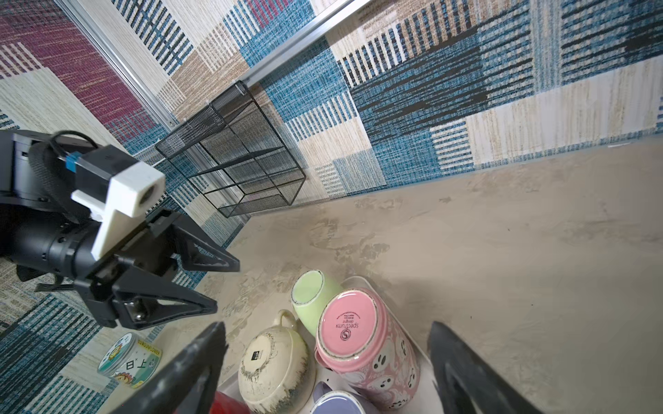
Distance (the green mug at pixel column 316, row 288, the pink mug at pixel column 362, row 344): 11.6 centimetres
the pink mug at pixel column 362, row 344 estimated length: 13.6 centimetres
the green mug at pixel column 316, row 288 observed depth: 33.2 centimetres
